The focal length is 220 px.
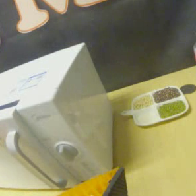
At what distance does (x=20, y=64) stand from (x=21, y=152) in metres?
0.484

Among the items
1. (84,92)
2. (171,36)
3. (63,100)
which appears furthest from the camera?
(171,36)

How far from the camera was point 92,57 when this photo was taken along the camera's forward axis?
71.8 cm

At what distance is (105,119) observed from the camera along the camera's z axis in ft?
1.772

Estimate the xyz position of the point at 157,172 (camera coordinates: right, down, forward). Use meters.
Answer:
(0.112, 0.176, 0.402)

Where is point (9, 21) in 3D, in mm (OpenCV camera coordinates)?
(-336, -279, 652)

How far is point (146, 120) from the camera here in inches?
21.69

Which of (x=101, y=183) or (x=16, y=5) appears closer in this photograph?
(x=101, y=183)

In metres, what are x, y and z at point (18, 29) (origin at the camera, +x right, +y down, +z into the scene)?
(-0.297, -0.248, 0.669)

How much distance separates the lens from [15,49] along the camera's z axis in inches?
28.13

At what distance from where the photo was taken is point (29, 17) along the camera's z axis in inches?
25.18

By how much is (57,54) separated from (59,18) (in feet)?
0.562

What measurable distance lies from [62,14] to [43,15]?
65 mm

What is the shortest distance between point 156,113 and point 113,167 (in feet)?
0.682

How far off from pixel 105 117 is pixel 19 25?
45.9 centimetres

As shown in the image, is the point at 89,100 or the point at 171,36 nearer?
the point at 89,100

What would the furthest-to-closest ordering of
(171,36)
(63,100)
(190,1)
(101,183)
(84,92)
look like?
(171,36)
(190,1)
(84,92)
(63,100)
(101,183)

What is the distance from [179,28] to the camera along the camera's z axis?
63.3 centimetres

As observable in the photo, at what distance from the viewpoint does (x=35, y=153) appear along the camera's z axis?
14.89 inches

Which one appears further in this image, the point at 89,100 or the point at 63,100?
the point at 89,100

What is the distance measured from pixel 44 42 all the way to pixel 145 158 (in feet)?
1.713

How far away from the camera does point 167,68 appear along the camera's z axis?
28.49 inches

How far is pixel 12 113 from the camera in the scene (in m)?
0.349
